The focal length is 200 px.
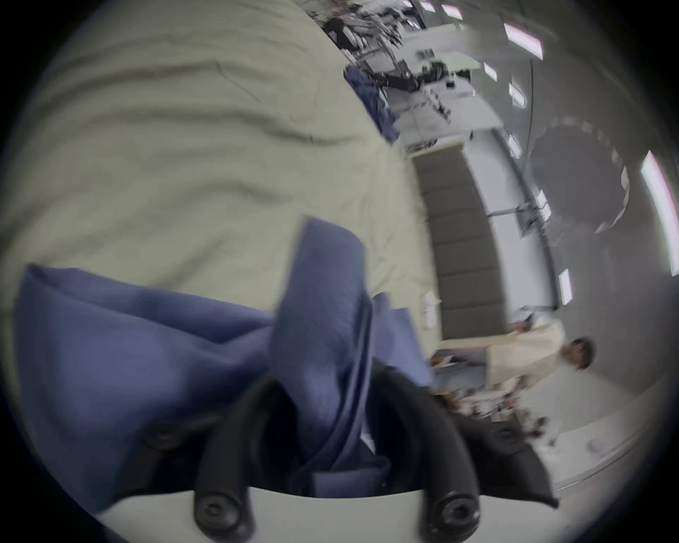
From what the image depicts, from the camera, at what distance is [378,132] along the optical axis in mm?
468

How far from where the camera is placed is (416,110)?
7.798ft

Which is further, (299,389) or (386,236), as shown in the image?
(386,236)

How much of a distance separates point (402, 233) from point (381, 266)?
0.596 feet

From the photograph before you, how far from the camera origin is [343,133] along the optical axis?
0.851 ft

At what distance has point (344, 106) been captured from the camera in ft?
0.942

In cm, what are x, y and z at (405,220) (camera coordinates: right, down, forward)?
(16.8, -13.4, 48.5)

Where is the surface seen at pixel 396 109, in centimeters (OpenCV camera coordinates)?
(98.0, -280.1, 260.3)

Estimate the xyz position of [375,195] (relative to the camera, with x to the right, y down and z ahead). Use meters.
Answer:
(0.061, -0.133, 0.326)

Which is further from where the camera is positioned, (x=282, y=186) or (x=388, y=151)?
(x=388, y=151)

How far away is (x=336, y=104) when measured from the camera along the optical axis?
0.259 metres

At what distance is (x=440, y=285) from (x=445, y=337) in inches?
9.92

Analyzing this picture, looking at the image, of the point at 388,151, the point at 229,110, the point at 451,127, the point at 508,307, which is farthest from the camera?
the point at 451,127

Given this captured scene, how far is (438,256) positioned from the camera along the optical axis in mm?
922

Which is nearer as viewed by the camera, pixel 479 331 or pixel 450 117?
pixel 479 331

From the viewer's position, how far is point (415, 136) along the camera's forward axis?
2.291 meters

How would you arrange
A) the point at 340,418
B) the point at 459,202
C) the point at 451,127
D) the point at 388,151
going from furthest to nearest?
1. the point at 451,127
2. the point at 459,202
3. the point at 388,151
4. the point at 340,418

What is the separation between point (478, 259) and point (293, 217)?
3.100 feet

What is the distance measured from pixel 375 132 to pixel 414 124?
9.393 ft

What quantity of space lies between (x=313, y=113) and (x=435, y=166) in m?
1.077

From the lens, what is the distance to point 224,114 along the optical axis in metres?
0.100

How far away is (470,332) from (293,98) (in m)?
1.008

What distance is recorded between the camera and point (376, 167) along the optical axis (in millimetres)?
362
